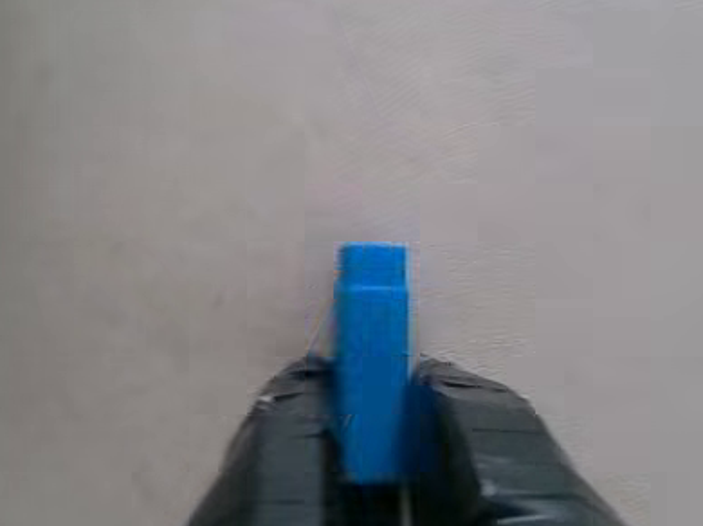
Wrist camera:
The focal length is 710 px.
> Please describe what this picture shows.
The picture shows a slim blue object with a narrower end positioned between two black gripper fingers, against a plain, light greyish surface.
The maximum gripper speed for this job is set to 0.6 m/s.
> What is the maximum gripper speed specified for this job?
0.6 m/s
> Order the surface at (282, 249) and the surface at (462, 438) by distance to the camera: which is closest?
the surface at (462, 438)
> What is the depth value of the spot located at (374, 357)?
92mm
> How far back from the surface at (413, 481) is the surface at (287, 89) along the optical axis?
22mm
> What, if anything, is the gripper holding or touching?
The gripper is holding a slim blue object between its fingers.
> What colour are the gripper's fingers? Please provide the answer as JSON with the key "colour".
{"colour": "black"}
